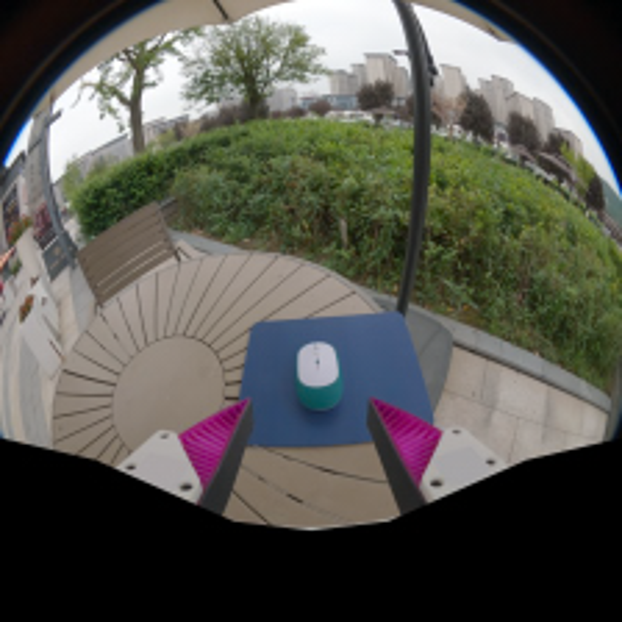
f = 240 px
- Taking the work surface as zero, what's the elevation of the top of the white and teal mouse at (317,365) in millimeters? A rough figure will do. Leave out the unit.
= 41
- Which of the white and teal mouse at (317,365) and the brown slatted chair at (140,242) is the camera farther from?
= brown slatted chair
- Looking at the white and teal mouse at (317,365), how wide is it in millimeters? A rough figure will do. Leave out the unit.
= 48
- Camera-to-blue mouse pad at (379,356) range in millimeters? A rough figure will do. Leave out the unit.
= 342
